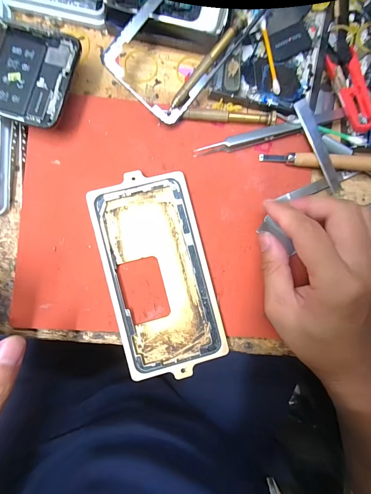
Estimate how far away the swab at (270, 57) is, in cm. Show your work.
Opposite edges: (263, 20), (277, 95)
Real span parallel to the image plane ≈ 6.9 cm
Span in pixels = √((277 − 263)² + (95 − 20)²) = 76 px
Focal length ≈ 270 px
Distance = focal length × real span / span in pixels = 270 × 6.9 / 76 = 24.5 cm
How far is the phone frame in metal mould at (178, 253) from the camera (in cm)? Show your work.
Opposite edges: (131, 172), (184, 379)
Real span parallel to the image plane ≈ 18.5 cm
Span in pixels = √((184 − 131)² + (379 − 172)²) = 214 px
Distance = focal length × real span / span in pixels = 270 × 18.5 / 214 = 23.3 cm
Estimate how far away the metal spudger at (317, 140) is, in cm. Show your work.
Opposite edges: (299, 100), (338, 191)
Real span parallel to the image plane ≈ 8.6 cm
Span in pixels = √((338 − 299)² + (191 − 100)²) = 99 px
Distance = focal length × real span / span in pixels = 270 × 8.6 / 99 = 23.5 cm
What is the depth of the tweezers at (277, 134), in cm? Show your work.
Opposite edges: (195, 155), (342, 112)
Real span parallel to the image plane ≈ 13.7 cm
Span in pixels = √((342 − 195)² + (155 − 112)²) = 153 px
Distance = focal length × real span / span in pixels = 270 × 13.7 / 153 = 24.2 cm
